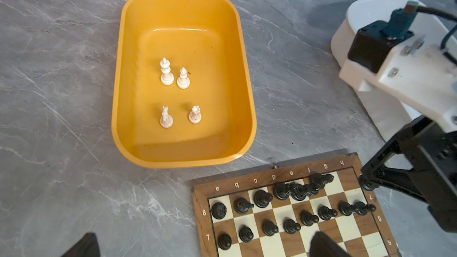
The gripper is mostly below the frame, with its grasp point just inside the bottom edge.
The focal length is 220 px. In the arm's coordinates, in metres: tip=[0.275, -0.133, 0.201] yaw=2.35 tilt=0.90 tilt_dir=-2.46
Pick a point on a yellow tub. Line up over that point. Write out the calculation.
Yellow tub: at (239, 74)
Going straight down, the gripper lands at: (186, 234)
Error right in the picture ≈ 0.065 m
Error up in the picture ≈ 0.185 m
Picture right, in the arm's axes = (cos(yaw), sin(yaw)) = (cos(2.35), sin(2.35)) = (-0.703, 0.711)
Picture up, in the arm's axes = (-sin(yaw), cos(yaw)) = (-0.711, -0.703)
Move = error right × picture right + error up × picture up = 0.065 × (-0.703, 0.711) + 0.185 × (-0.711, -0.703) = (-0.177, -0.084) m
Goal = tip + move = (0.275, -0.133) + (-0.177, -0.084) = (0.098, -0.217) m
Distance to move = √((-0.177)² + (-0.084)²) = 0.196 m
Lined up already (within 0.02 m)? 0.196 ≥ 0.02, so no
